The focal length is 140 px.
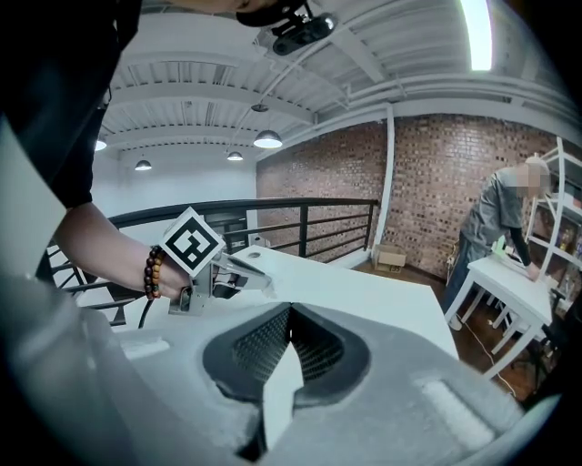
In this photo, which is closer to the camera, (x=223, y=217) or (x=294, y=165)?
(x=294, y=165)

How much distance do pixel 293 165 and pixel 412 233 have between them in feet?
10.483

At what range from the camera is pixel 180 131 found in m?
2.435

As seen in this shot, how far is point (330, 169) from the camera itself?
2684 millimetres

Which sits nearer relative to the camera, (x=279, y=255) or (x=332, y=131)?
(x=279, y=255)

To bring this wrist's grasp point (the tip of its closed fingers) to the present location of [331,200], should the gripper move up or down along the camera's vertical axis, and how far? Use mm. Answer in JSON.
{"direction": "up", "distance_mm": 402}

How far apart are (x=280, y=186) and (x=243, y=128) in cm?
205.0

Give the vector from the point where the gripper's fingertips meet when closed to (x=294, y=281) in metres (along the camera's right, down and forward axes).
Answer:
(0.014, 0.110, 0.342)

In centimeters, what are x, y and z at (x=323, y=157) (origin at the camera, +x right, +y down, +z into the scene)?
(68.1, -165.4, 274.9)

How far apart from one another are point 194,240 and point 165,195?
557.3 cm

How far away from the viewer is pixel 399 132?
1489 millimetres

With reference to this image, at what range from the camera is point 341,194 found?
2616mm

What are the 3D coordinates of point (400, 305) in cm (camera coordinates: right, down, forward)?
(31.2, 20.7, 30.8)

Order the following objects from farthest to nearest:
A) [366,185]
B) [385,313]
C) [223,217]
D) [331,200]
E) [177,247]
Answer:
[223,217], [366,185], [331,200], [385,313], [177,247]

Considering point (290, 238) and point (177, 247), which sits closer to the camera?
point (177, 247)

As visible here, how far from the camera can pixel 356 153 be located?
214.9cm

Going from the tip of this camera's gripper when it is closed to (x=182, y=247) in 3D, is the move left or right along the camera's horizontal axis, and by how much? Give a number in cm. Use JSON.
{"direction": "left", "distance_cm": 13.2}

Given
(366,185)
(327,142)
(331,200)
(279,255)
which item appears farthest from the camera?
(327,142)

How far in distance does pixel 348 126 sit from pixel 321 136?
2.272ft

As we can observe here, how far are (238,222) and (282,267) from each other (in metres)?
5.732

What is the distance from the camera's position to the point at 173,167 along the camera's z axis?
3.474m

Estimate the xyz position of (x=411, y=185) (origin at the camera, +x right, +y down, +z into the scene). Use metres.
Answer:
(1.738, -0.703, 1.569)

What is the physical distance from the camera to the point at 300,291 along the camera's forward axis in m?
0.400

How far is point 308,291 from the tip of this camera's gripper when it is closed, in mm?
325

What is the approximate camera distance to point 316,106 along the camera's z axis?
2196mm

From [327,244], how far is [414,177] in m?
2.149

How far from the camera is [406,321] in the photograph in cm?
25.3
